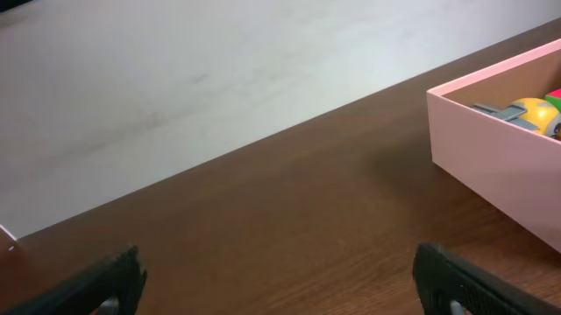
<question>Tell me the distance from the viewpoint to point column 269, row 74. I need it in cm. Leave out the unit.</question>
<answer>58.6</answer>
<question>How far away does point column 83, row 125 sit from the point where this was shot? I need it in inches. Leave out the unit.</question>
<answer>22.2</answer>
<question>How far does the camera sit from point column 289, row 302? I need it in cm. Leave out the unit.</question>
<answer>27.8</answer>
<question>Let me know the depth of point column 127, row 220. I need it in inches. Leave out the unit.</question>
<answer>21.2</answer>
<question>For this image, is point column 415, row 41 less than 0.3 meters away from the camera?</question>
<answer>no</answer>
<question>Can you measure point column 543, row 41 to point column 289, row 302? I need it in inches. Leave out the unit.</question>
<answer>27.4</answer>
